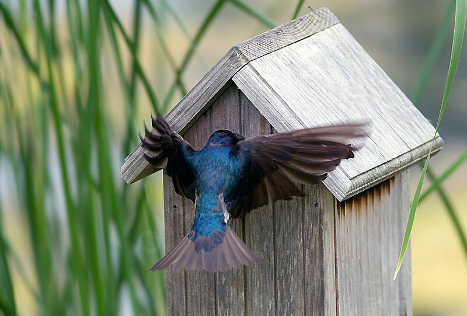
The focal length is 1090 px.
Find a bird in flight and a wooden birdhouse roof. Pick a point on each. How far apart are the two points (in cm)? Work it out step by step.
Bird in flight: at (239, 182), depth ≈ 93.9 cm
Wooden birdhouse roof: at (313, 96), depth ≈ 96.4 cm
Gap in the image plane ≈ 10.0 cm
Depth gap = 96.4 − 93.9 = 2.5 cm
Straight-line distance = √(gap in the image plane² + depth gap²) = √(10.0² + 2.5²) = 10.3 cm
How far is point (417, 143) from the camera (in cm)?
103.1
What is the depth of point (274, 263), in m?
0.967
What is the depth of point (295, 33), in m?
1.023
